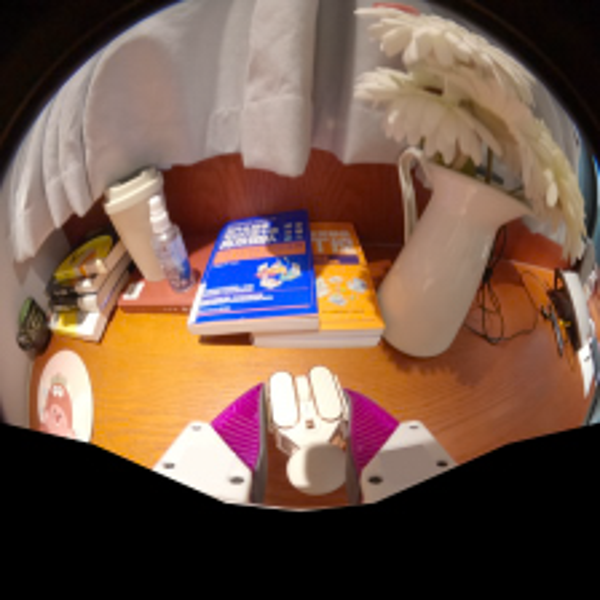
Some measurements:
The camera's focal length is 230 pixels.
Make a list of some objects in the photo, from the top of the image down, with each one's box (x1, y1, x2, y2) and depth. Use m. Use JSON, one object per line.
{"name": "white pitcher vase", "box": [378, 147, 530, 356], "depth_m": 0.211}
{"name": "clear spray bottle", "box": [150, 196, 196, 292], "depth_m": 0.246}
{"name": "blue book", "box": [188, 209, 319, 335], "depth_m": 0.270}
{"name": "orange book", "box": [252, 222, 383, 348], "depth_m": 0.258}
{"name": "black cable", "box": [463, 225, 544, 346], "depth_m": 0.325}
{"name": "red book", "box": [118, 236, 214, 313], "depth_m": 0.291}

